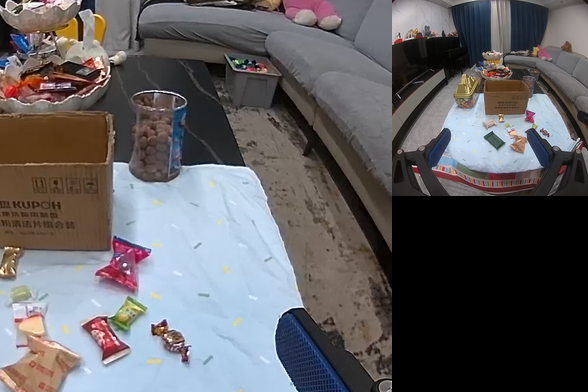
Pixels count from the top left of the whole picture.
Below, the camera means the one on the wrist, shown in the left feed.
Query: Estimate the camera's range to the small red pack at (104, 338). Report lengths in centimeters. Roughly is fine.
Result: It's 39 centimeters away.
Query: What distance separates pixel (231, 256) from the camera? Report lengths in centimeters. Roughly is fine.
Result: I'd say 54 centimeters.
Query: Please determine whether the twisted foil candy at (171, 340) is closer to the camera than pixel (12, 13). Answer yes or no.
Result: Yes
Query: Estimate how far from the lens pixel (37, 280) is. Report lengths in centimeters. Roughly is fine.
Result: It's roughly 45 centimeters from the lens.
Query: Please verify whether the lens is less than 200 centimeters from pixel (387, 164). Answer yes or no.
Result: Yes
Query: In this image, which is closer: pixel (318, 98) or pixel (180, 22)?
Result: pixel (318, 98)
